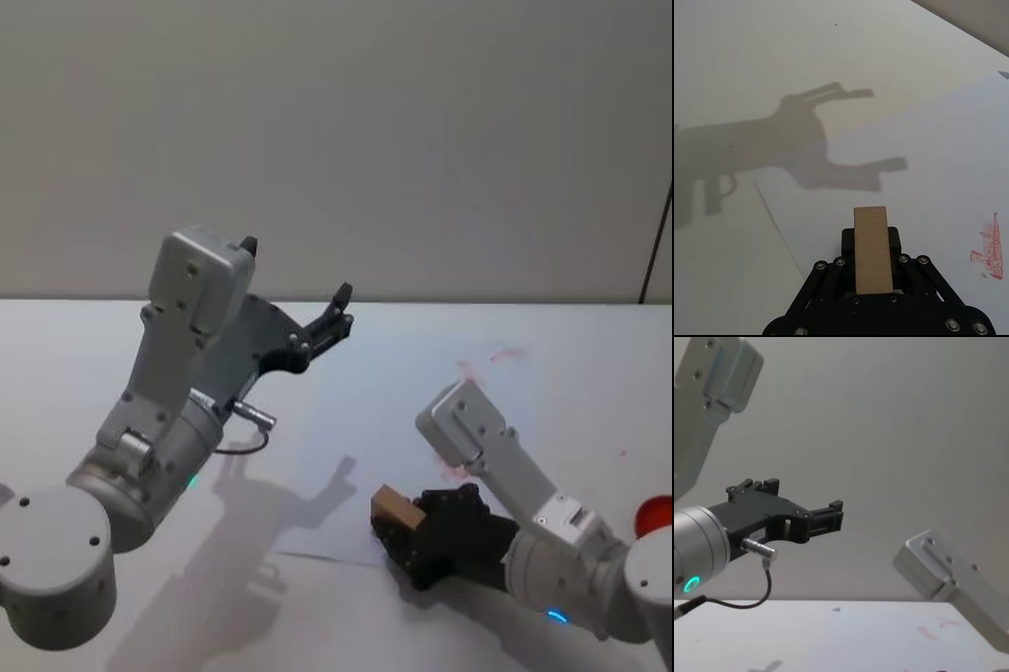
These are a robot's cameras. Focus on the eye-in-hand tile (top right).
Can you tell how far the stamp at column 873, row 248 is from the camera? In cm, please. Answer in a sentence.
The stamp at column 873, row 248 has a depth from the camera of 14.0 centimetres.
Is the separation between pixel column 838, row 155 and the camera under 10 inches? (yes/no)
yes
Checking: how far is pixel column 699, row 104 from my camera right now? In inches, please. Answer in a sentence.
Measured from the camera, pixel column 699, row 104 is 9.4 inches away.
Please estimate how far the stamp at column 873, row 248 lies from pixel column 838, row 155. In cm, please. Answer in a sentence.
In the real scene, the stamp at column 873, row 248 and pixel column 838, row 155 are separated by 9.0 centimetres, point to point.
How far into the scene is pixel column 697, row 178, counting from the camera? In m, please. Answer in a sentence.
Pixel column 697, row 178 appears at a camera distance of 0.210 metres.
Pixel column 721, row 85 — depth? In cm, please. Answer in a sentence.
From the viewpoint of this photo, pixel column 721, row 85 is 24.9 centimetres away.
